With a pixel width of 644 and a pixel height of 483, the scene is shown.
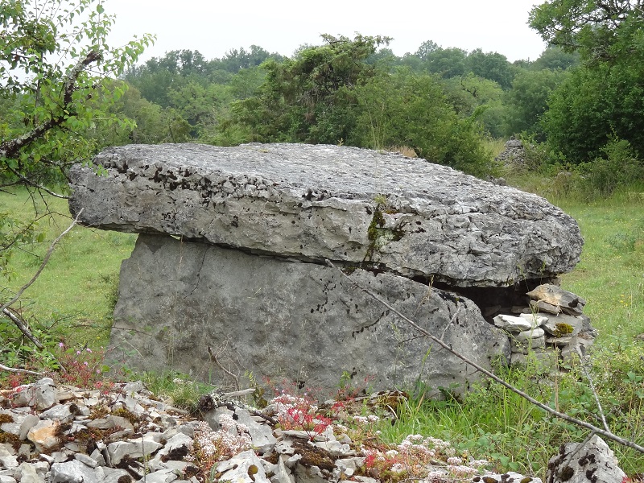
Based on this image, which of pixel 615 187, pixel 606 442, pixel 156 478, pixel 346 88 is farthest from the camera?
pixel 346 88

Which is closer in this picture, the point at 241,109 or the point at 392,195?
the point at 392,195

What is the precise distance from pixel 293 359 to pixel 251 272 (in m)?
0.84

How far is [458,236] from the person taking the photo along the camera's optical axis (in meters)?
5.55

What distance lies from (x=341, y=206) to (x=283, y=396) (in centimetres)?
181

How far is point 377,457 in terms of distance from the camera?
3457mm

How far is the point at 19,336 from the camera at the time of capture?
584cm

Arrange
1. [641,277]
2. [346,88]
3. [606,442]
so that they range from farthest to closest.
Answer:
[346,88] > [641,277] > [606,442]

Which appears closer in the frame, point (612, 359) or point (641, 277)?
point (612, 359)

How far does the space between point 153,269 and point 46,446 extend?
10.9ft

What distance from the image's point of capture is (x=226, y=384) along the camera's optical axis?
5.77 metres

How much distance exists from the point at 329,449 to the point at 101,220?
3704 millimetres

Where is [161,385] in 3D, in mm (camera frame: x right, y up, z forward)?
(-1151, -1030, 4977)

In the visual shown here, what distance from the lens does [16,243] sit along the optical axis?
625 cm

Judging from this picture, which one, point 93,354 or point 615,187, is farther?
point 615,187

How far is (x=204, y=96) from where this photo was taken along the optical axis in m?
61.3

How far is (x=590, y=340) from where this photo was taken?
600cm

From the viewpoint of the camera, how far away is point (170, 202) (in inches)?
237

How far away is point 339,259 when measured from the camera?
18.3 ft

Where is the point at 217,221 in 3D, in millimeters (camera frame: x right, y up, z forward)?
(-874, 165, 5824)

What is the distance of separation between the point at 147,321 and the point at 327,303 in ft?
5.93

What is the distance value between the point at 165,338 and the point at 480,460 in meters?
3.51

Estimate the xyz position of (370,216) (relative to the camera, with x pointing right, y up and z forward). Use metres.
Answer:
(0.38, 0.19, 5.48)
